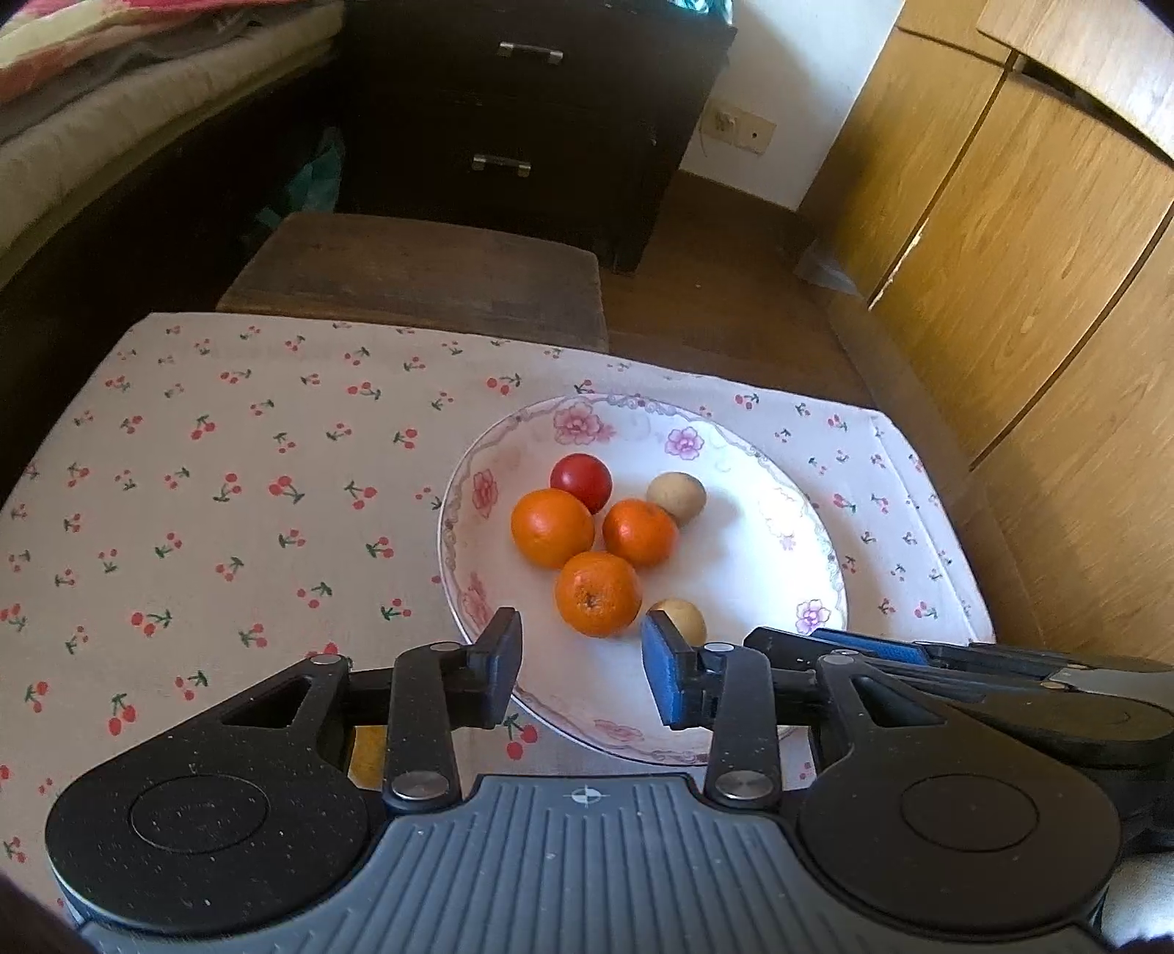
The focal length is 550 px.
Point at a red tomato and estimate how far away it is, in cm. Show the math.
Location: (580, 481)
Edge pixels: (557, 462), (610, 496)
Span in pixels = sqrt((610 - 557)^2 + (496 - 462)^2) = 63 px
Real span ≈ 2.8 cm
Distance from the camera = focal length * real span / span in pixels = 550 * 2.8 / 63 = 24.4 cm
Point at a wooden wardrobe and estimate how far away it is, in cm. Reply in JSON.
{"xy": [1028, 257], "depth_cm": 55.4}
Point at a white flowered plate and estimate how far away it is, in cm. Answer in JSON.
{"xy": [763, 573], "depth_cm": 26.0}
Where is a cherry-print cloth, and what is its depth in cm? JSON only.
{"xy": [219, 500], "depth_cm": 21.3}
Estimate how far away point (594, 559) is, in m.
0.21
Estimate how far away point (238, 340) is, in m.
0.28
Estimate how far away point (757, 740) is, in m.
0.07
